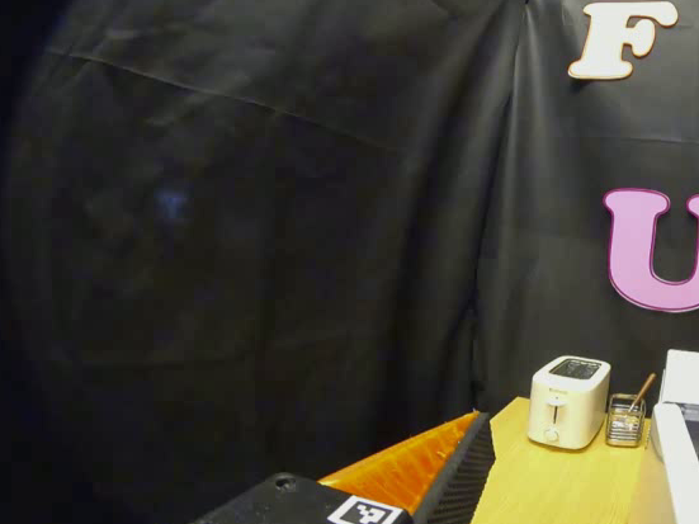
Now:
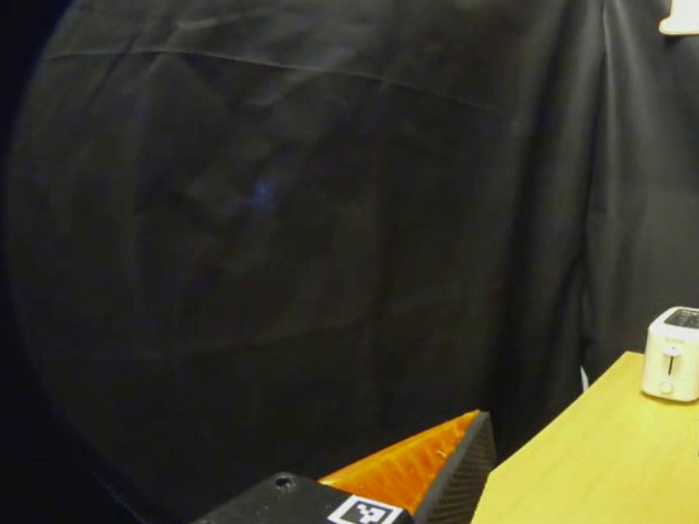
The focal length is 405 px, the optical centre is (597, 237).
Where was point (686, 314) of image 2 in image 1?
[575, 363]
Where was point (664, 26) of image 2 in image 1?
[573, 69]
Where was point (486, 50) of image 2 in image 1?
[387, 84]
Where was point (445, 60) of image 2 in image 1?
[344, 92]
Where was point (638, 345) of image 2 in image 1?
[525, 393]
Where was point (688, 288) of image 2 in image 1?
[578, 337]
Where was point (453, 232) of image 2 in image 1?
[335, 271]
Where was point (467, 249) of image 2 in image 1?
[348, 289]
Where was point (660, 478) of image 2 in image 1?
out of view
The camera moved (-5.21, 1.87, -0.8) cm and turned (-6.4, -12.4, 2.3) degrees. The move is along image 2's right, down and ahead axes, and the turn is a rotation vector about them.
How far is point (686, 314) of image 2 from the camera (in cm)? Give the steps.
In image 1: (575, 363)
Lens distortion: too large to triangulate
Estimated depth ≈ 80.3 cm
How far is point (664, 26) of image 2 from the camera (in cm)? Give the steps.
In image 1: (573, 69)
Lens distortion: too large to triangulate
Estimated depth ≈ 91.4 cm
